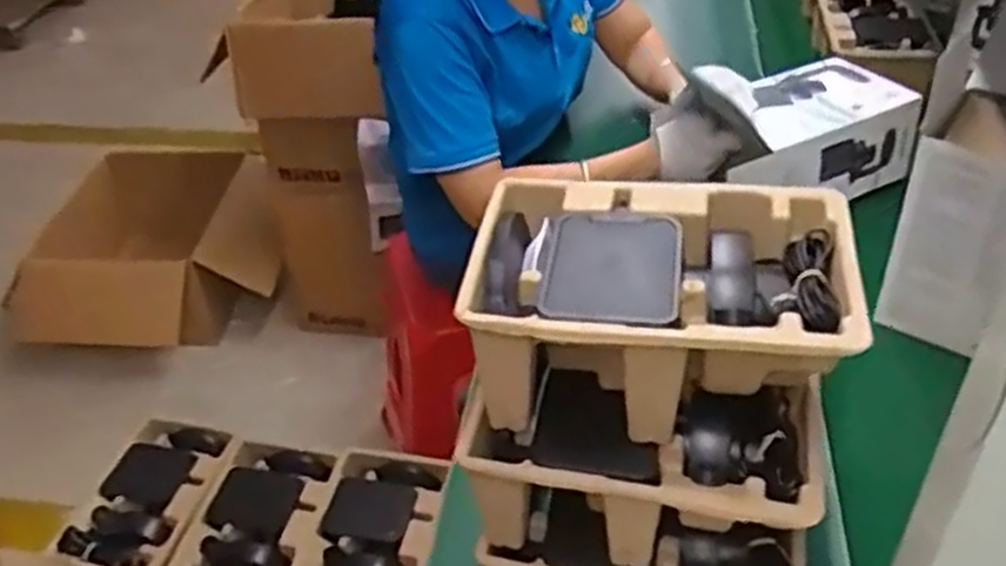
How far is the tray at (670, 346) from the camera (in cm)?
56.0
